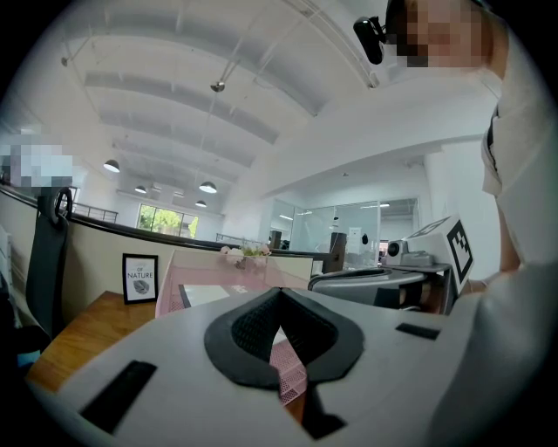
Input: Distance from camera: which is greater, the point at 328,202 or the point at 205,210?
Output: the point at 205,210
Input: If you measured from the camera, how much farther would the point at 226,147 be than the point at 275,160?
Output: about 46 centimeters
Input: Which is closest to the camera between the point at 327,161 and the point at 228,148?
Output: the point at 327,161
